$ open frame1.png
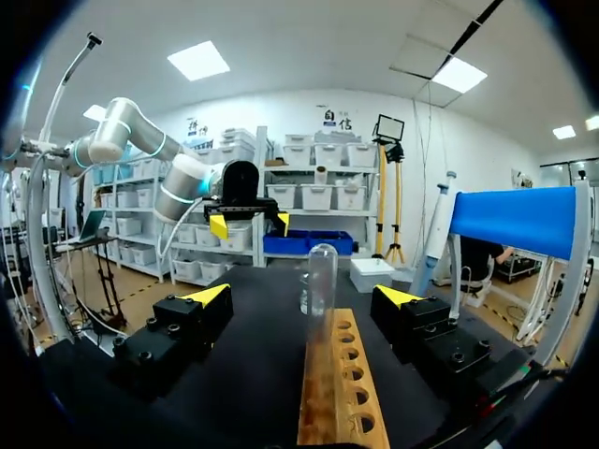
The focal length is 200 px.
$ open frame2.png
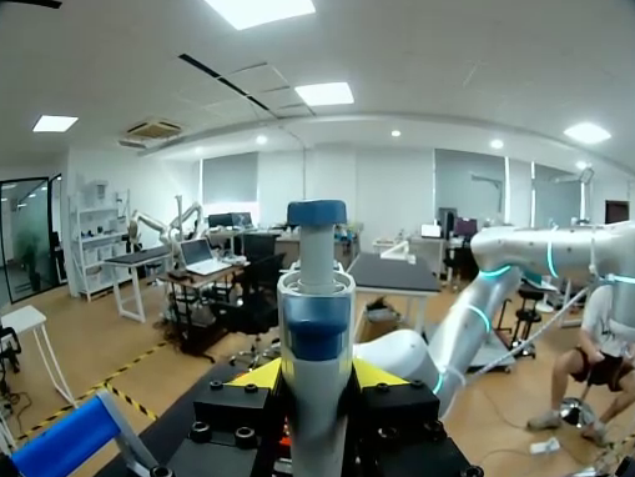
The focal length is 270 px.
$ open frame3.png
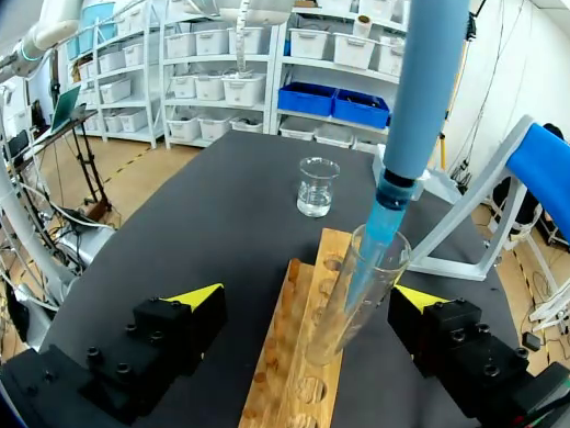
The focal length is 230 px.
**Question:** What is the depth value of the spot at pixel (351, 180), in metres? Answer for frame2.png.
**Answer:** That's 5.08 meters.

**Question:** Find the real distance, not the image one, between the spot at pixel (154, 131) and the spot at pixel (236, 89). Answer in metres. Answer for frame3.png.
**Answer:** Somewhere around 1.25 meters.

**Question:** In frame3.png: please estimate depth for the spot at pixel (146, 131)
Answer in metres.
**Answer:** Maybe 2.35 meters.

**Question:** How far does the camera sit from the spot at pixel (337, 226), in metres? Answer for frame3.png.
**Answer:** 0.38 meters from the camera.

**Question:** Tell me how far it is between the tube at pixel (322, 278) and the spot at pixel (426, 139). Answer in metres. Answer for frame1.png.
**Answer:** Around 2.95 meters, point to point.

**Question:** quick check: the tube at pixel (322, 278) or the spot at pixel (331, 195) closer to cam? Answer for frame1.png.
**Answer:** Looks like the tube at pixel (322, 278).

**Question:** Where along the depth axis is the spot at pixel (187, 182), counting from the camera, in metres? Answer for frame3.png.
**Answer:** It's about 0.45 meters away.

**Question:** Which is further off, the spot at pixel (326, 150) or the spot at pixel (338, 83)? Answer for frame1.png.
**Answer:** The spot at pixel (338, 83) is the farther one.

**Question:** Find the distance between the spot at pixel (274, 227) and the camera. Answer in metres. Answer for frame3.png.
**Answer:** Close to 0.37 meters.

